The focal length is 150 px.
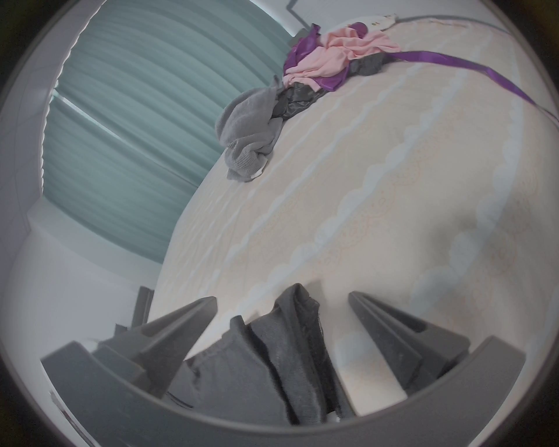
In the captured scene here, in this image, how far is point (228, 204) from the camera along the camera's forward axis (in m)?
0.308

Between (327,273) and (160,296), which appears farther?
(160,296)

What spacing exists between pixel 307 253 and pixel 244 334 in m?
0.080

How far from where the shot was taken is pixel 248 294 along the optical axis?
142mm

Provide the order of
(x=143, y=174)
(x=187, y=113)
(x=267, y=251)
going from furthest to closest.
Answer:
(x=143, y=174) > (x=187, y=113) > (x=267, y=251)

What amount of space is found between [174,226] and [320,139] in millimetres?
2151

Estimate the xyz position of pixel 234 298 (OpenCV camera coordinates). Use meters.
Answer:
(-0.050, 0.084, 0.156)

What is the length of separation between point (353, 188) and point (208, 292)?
0.233 m

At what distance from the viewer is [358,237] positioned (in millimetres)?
92

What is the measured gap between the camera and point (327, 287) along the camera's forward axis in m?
0.093

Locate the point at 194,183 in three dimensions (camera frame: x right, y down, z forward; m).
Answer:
(-0.915, -0.440, 1.475)

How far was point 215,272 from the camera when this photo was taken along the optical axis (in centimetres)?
21.6

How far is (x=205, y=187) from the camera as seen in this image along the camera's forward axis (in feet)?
2.539

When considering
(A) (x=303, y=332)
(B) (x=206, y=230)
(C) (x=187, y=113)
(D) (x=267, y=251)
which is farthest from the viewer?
(C) (x=187, y=113)

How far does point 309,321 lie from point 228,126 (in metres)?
0.334

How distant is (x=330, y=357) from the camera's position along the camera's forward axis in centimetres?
6.9

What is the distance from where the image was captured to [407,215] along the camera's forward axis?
0.243 feet

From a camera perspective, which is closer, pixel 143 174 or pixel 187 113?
pixel 187 113

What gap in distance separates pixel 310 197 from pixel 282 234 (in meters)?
0.045

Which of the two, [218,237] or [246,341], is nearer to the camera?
[246,341]

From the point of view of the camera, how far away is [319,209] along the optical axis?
12.7 cm

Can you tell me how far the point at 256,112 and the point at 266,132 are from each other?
0.047 metres

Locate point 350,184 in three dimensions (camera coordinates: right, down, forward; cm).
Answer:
(5.9, -3.3, 11.5)
